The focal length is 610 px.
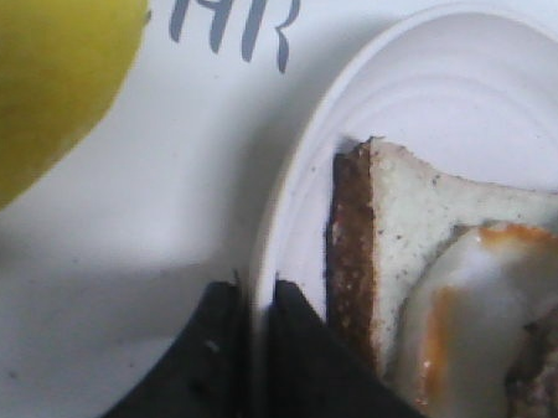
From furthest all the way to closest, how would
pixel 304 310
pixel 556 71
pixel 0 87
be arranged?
1. pixel 556 71
2. pixel 304 310
3. pixel 0 87

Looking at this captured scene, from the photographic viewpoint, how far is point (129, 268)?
131mm

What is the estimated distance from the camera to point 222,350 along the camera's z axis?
0.305ft

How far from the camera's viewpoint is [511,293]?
0.553 ft

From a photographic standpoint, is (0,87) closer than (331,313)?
Yes

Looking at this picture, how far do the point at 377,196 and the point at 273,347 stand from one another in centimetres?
6.2

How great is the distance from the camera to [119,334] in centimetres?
12.7

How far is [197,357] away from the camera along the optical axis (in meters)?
0.089

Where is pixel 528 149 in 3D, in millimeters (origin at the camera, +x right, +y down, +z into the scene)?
(86, -21, 215)

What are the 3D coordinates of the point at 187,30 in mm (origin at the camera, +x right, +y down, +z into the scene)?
(-23, -45, 152)

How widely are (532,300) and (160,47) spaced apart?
0.120 metres

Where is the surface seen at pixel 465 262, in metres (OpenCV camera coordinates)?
(0.049, 0.014, 0.165)

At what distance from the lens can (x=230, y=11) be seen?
0.162m

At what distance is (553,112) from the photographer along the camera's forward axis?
8.34 inches

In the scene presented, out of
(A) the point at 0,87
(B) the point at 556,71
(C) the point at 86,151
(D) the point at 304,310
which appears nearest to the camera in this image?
(A) the point at 0,87

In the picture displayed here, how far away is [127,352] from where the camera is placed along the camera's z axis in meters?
0.127

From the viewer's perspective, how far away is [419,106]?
0.619ft

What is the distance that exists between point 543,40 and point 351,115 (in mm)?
66

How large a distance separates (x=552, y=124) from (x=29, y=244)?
0.177 m

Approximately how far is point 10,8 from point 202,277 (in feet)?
0.283

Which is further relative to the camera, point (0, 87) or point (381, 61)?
point (381, 61)

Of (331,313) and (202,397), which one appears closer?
(202,397)

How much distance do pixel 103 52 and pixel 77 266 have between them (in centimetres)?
5.8
